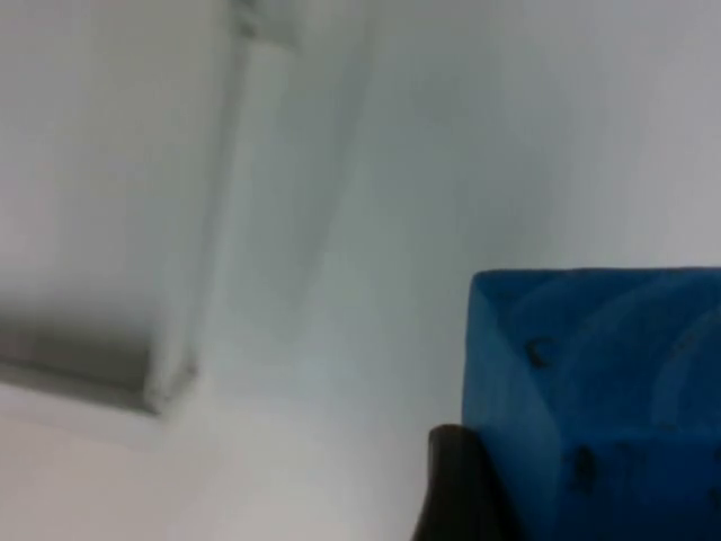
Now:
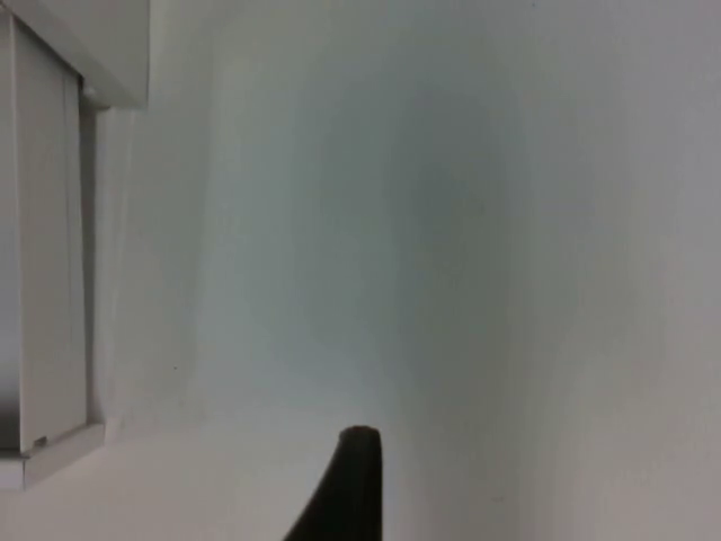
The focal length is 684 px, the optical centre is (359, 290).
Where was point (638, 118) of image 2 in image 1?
out of view
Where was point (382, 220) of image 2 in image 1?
[525, 233]
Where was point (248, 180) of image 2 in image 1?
[398, 157]
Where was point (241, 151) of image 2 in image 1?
[398, 124]
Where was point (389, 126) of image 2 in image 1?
[555, 138]
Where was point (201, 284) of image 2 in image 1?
[326, 252]
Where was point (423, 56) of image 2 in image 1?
[607, 74]
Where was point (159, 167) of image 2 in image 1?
[309, 118]
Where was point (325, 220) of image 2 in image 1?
[467, 218]
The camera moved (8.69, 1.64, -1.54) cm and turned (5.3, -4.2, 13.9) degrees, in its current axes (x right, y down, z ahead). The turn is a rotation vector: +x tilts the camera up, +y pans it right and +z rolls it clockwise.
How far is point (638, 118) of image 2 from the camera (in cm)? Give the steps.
In image 1: out of view, so can't triangulate
Depth by eye ~ 34.0 cm
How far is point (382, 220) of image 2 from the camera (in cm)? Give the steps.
In image 1: (525, 233)
Lens distortion: small
Without the rotation = (525, 233) rotated by (-5.3, 4.2, -13.9) degrees = (566, 250)
Disparity in x = 566 - 382 = 184 px
Pixels from centre = 566 - 359 = 207 px
Depth = (focal length * move right - pixels from centre * move ahead) / disparity = (684 * 8.69 - 207 * (-1.54)) / 184 = (5943.96 - (-318.78)) / 184 = 6262.74 / 184 = 34.0 cm
